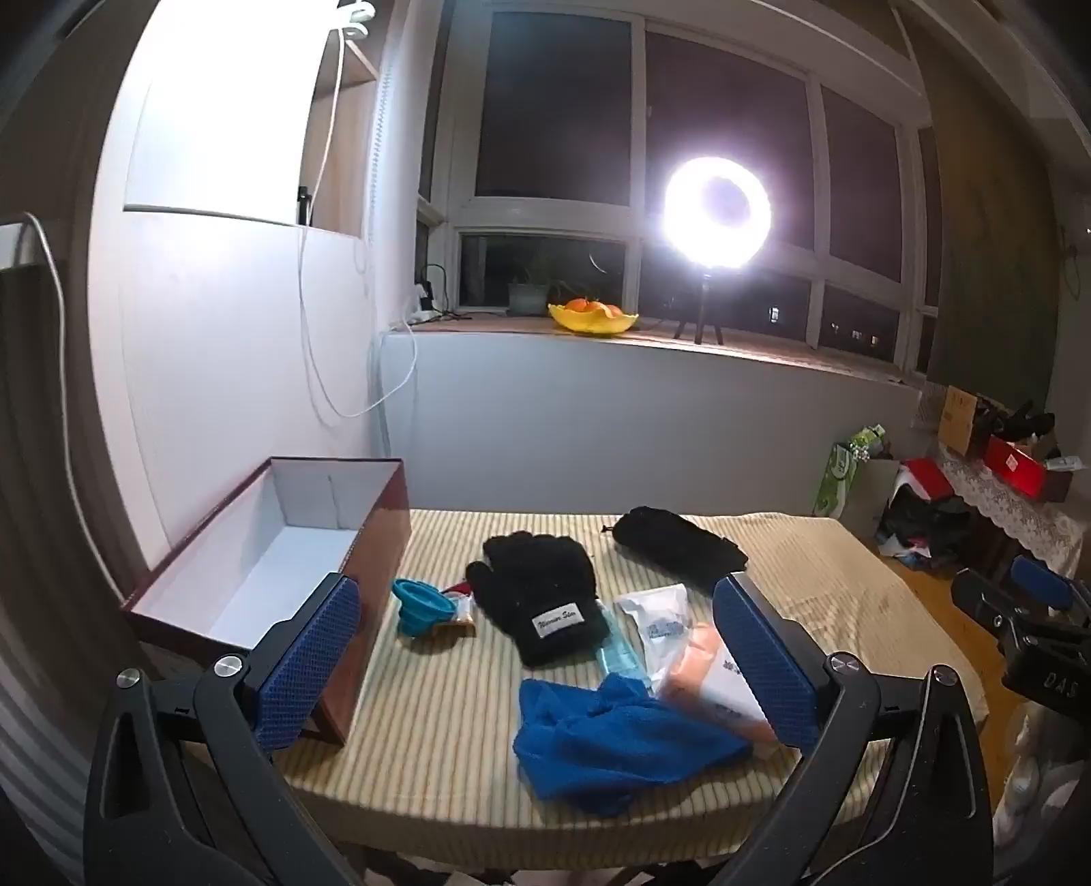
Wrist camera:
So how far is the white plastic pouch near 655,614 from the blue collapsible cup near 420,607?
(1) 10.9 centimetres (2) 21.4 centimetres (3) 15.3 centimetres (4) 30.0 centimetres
(2)
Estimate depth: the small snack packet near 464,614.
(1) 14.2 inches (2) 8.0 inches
(1)
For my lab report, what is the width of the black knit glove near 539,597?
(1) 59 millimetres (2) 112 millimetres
(2)
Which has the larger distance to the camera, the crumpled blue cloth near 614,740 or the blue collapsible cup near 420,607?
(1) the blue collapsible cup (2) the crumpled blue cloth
(1)
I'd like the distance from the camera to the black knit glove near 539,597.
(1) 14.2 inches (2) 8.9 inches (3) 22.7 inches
(1)
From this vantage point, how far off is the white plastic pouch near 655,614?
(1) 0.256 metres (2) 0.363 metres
(2)
